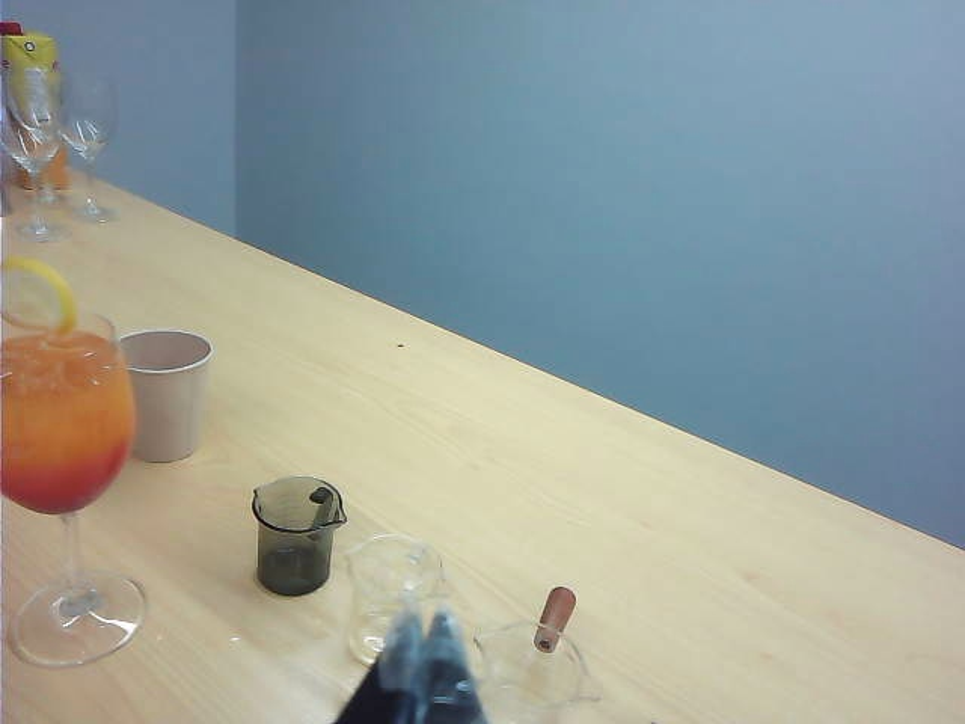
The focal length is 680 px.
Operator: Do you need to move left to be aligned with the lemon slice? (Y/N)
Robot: Y
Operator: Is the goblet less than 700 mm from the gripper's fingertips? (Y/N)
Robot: Y
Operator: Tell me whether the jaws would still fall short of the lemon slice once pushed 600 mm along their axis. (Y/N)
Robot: N
